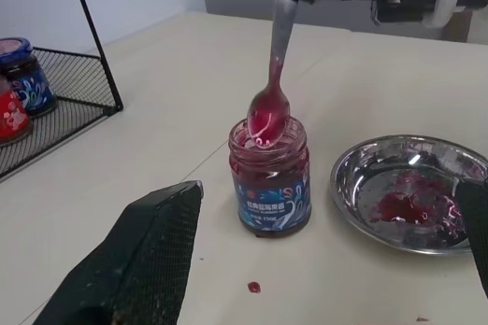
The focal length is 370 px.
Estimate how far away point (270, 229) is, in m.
0.272
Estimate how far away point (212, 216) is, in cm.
30.5
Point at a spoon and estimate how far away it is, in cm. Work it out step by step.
Location: (268, 113)
Edges: (260, 148), (295, 1)
Apparent span = sqrt((295 - 260)^2 + (148 - 1)^2) = 151 px
True span ≈ 9.3 cm
Distance = focal length * true span / apparent span = 370 * 9.3 / 151 = 22.8 cm
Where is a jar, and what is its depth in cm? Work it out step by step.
Location: (271, 176)
Edges: (234, 180), (308, 176)
Apparent span = sqrt((308 - 234)^2 + (180 - 176)^2) = 74 px
True span ≈ 5.2 cm
Distance = focal length * true span / apparent span = 370 * 5.2 / 74 = 26.0 cm
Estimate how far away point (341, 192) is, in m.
0.294
